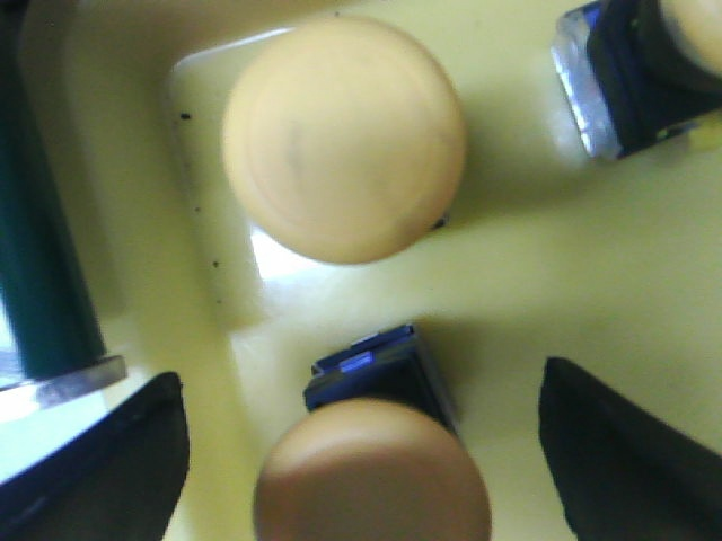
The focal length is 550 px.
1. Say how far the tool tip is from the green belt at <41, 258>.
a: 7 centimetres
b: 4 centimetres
a
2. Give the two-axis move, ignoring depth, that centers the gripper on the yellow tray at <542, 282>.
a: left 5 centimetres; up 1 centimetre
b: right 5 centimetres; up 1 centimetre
b
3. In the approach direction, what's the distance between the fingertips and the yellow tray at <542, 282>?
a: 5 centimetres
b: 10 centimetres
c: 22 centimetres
a
